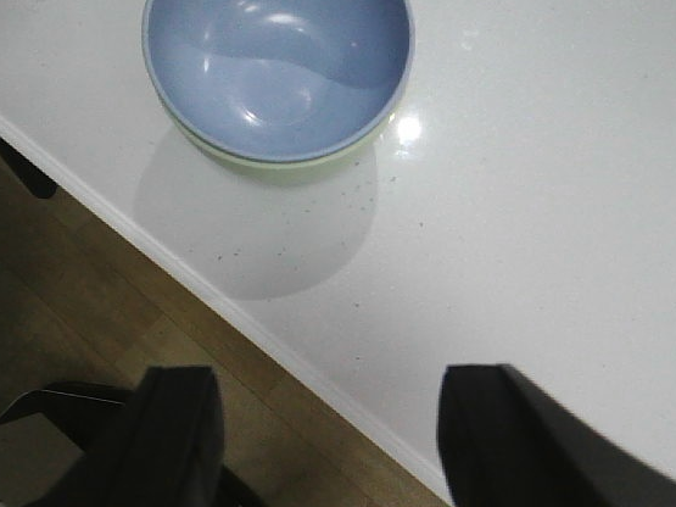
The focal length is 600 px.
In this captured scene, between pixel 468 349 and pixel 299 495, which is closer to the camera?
pixel 468 349

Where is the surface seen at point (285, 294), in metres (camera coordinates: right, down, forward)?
(-0.029, 0.022, 0.328)

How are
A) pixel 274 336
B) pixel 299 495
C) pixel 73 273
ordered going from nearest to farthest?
pixel 274 336
pixel 299 495
pixel 73 273

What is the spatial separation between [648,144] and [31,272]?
3.677 ft

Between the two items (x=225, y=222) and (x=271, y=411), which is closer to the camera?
(x=225, y=222)

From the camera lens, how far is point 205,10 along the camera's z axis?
0.329 meters

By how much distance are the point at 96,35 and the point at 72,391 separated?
0.774 meters

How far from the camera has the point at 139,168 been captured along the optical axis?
35.0cm

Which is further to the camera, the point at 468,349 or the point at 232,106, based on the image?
the point at 232,106

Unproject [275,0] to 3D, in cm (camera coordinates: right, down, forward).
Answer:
(-3.6, -14.7, 34.8)

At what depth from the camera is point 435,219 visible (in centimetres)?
34.7

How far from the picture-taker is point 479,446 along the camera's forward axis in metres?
0.091

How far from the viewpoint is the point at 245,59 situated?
0.357m

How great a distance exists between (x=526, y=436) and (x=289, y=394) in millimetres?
1035

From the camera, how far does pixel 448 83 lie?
1.252 feet

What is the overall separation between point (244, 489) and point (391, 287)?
0.823 metres

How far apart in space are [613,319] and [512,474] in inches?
10.79

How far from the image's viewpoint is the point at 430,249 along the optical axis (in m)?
0.341

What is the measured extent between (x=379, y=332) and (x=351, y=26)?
175 mm

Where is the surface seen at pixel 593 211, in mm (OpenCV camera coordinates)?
(147, -24, 353)

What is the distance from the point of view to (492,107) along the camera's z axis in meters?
0.376

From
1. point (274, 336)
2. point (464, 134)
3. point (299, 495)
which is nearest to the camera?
point (274, 336)

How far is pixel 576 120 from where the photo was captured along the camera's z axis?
375 mm
